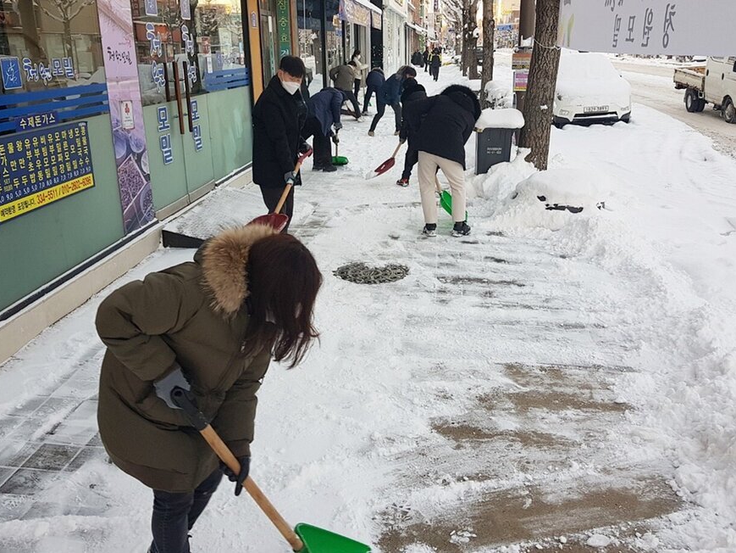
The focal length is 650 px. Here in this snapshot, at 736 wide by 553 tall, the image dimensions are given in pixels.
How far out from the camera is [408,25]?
4964 cm

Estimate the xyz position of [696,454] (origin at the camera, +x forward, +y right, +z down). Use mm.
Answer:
(3307, 1635, 883)

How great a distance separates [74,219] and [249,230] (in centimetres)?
362

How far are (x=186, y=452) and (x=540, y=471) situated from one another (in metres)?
1.90

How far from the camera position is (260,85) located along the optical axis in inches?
396

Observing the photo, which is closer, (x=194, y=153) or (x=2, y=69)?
(x=2, y=69)

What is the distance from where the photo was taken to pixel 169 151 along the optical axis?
274 inches

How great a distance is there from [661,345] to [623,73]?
3548 cm

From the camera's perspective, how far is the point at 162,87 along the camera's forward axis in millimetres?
6763

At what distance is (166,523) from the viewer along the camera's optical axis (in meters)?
2.28

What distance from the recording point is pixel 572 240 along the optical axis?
6670 mm

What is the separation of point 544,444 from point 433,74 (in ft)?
107

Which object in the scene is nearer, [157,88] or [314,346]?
[314,346]

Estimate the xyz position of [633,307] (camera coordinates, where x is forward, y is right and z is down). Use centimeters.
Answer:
(511, 204, 24)

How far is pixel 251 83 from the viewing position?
9.71 metres

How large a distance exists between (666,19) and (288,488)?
290 centimetres

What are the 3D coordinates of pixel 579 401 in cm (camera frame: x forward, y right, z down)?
(392, 125, 74)

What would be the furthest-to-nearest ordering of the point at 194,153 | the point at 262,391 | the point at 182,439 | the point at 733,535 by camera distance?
the point at 194,153 > the point at 262,391 > the point at 733,535 > the point at 182,439

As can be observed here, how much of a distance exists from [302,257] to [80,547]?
174 centimetres

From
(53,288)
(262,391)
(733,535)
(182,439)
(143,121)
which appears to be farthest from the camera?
(143,121)

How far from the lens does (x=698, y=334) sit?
14.2 ft

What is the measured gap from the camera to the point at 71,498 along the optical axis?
118 inches
